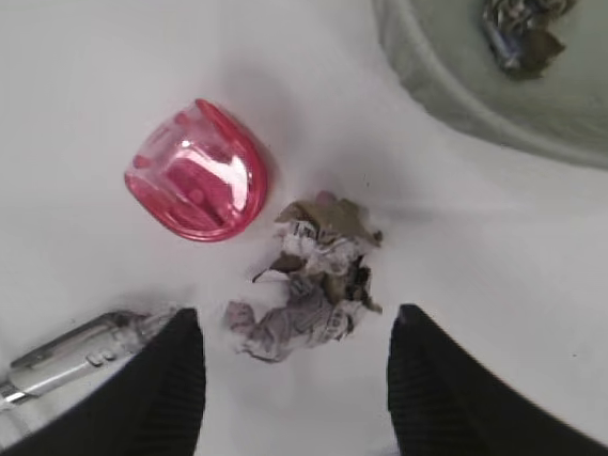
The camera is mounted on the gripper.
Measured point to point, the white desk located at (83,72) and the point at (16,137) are three centimetres apart.
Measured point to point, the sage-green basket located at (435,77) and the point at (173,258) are ten centimetres apart.
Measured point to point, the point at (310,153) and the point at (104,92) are seven centimetres apart.
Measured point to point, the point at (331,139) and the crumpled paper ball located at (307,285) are five centimetres apart.
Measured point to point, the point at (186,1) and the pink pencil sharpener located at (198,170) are six centimetres apart.
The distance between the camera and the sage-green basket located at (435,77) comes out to sixteen centimetres.
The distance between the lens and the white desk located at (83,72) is seventeen centimetres.
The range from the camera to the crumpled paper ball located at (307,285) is sixteen centimetres.
